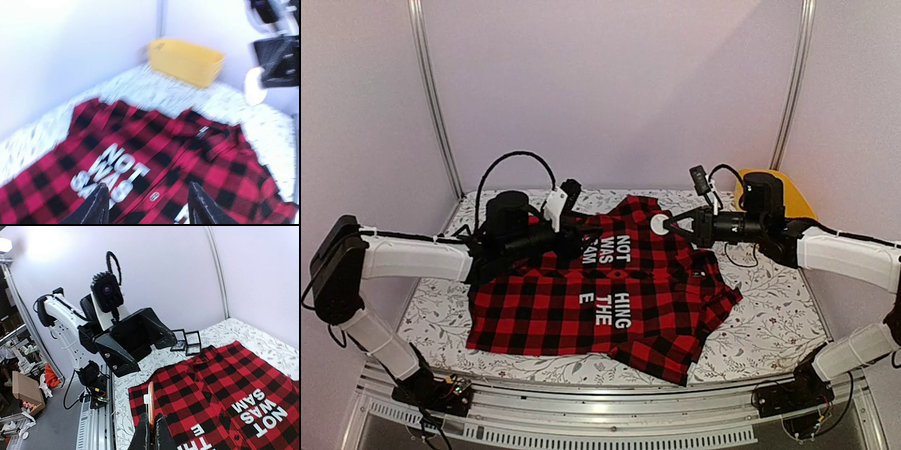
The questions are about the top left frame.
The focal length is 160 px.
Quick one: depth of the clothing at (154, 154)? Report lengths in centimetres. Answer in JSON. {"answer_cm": 33.5}
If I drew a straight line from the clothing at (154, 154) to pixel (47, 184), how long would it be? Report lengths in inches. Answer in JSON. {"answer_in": 9.6}
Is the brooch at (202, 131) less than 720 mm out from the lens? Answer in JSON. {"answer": true}
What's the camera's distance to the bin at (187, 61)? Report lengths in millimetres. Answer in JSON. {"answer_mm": 535}
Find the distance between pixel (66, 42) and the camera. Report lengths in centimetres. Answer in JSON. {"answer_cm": 41.2}
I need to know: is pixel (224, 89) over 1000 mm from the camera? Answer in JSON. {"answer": false}
